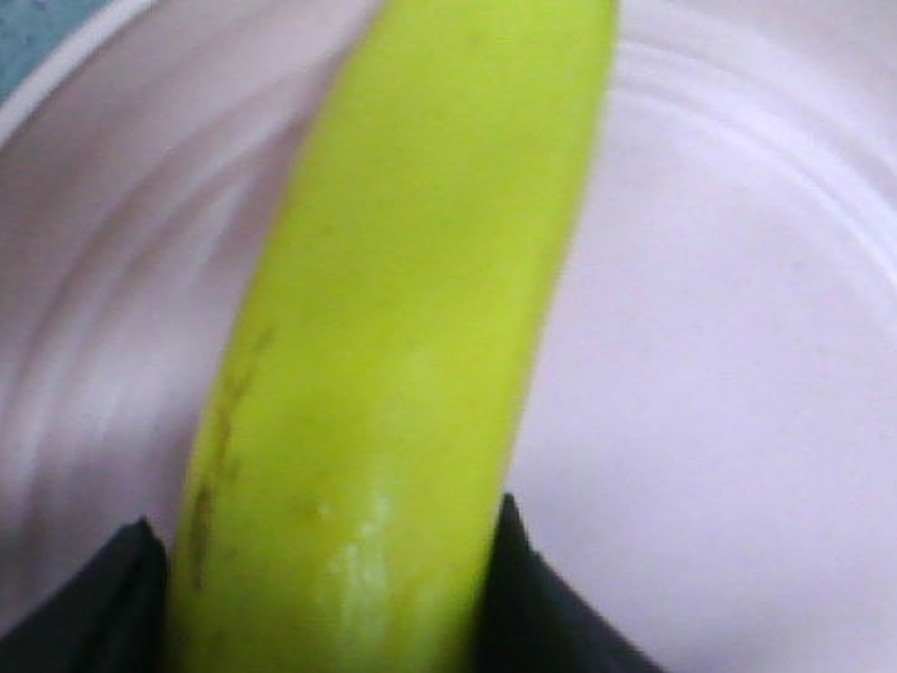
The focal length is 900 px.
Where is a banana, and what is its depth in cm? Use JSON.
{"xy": [358, 430], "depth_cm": 10.2}
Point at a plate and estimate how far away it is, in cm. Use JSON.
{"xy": [716, 472], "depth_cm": 14.5}
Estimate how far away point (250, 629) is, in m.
0.10
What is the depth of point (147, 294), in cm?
13.4
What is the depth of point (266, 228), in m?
0.14
